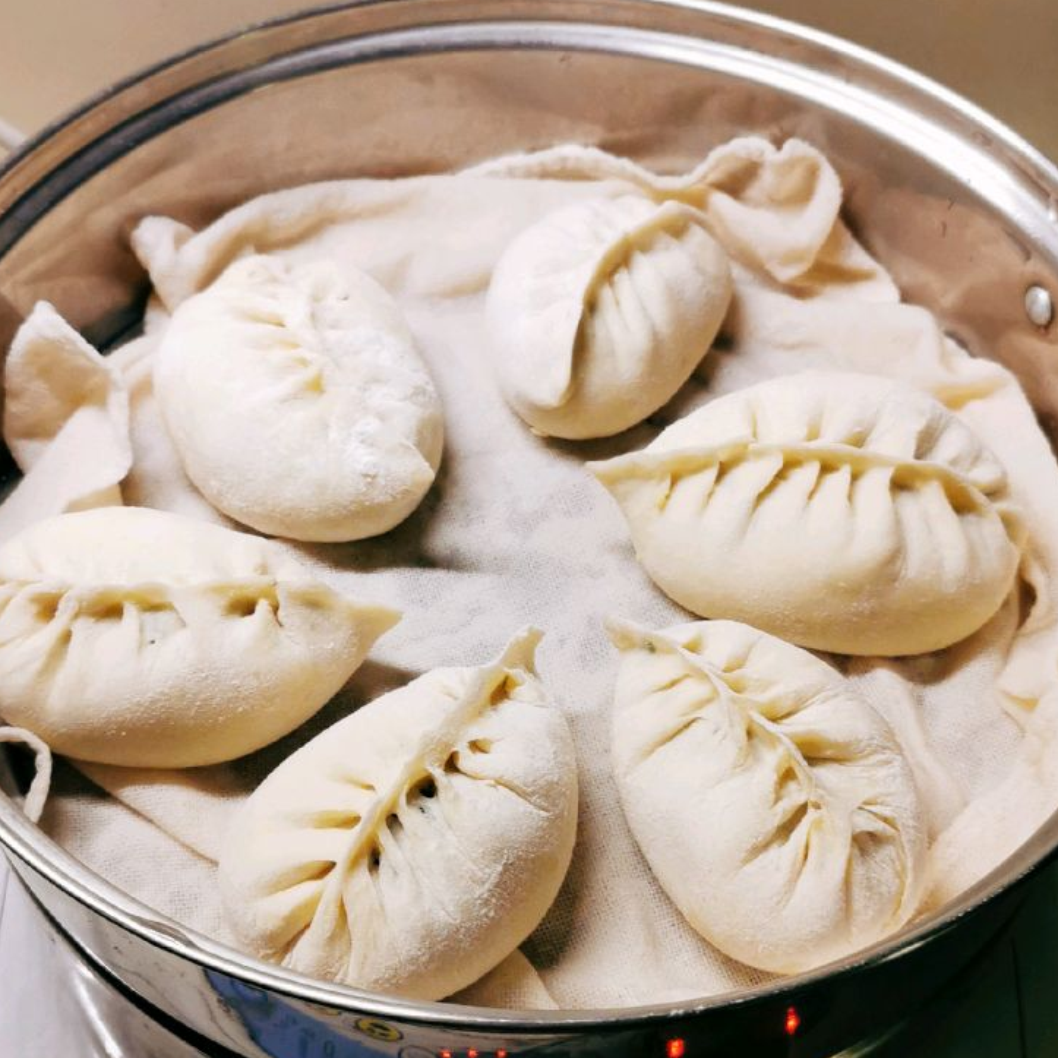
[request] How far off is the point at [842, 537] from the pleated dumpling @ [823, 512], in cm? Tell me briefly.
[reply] Approximately 0.7 cm.
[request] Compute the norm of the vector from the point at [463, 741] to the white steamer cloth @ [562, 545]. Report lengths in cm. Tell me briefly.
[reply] About 7.4 cm apart.
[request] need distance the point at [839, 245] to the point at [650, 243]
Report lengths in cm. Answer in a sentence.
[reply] The distance is about 4.9 cm.
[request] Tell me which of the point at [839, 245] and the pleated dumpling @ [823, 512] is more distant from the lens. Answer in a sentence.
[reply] My answer is the point at [839, 245].
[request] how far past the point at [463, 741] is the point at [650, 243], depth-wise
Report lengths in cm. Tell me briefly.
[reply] Roughly 7.0 cm farther from the camera.
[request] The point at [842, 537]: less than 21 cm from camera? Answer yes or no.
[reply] no
